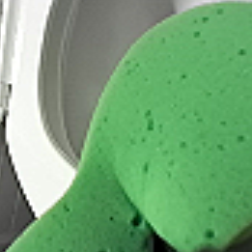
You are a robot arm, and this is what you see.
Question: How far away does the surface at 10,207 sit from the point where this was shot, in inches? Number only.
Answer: 33.6

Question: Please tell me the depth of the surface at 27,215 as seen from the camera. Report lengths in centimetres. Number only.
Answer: 91.5

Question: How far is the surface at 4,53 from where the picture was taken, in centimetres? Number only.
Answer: 35.1

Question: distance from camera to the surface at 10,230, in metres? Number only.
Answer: 0.892

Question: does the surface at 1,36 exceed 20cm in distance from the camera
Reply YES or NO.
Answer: YES

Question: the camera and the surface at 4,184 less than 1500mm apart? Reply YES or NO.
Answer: YES

